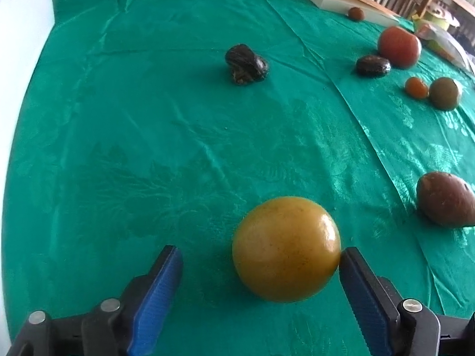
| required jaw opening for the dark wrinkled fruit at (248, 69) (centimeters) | 2.9 |
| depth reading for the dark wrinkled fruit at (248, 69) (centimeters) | 21.1 |
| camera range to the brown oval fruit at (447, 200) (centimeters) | 16.0 |
